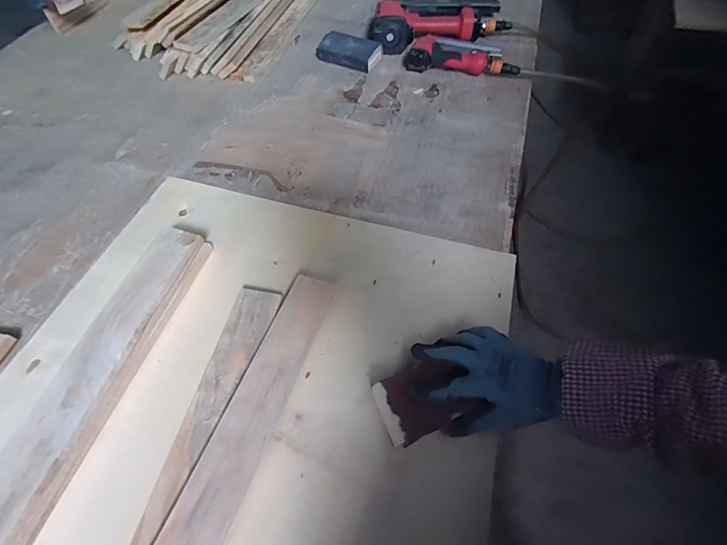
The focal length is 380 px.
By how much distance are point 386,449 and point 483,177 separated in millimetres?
485

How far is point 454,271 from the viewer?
57.0cm

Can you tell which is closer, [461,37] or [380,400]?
[380,400]

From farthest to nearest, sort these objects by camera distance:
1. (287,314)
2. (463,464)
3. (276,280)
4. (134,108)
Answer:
(134,108), (276,280), (287,314), (463,464)

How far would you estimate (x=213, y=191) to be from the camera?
67.2 cm

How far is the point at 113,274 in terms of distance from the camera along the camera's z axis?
22.18 inches

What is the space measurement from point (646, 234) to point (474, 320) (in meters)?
1.46

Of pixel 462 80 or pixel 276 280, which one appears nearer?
pixel 276 280

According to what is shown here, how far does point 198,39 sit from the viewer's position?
84.1 centimetres

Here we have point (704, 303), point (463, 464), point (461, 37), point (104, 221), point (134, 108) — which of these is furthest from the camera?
point (704, 303)

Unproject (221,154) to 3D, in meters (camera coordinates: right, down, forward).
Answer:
(-0.275, -0.229, 0.737)

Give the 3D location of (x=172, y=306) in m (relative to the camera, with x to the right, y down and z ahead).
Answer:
(-0.266, 0.047, 0.530)

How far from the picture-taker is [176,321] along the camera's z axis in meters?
0.53

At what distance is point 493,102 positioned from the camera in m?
0.80

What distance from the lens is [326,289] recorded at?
528mm

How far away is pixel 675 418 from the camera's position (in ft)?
1.05

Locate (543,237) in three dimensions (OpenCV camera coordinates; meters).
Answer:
(0.657, -0.126, 1.387)

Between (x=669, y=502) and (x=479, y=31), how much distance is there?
1.15 m

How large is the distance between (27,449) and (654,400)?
606mm

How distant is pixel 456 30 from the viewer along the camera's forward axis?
0.90 meters

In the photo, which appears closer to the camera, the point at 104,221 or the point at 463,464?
the point at 463,464

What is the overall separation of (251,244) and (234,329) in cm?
15.5

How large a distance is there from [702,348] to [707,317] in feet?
0.47
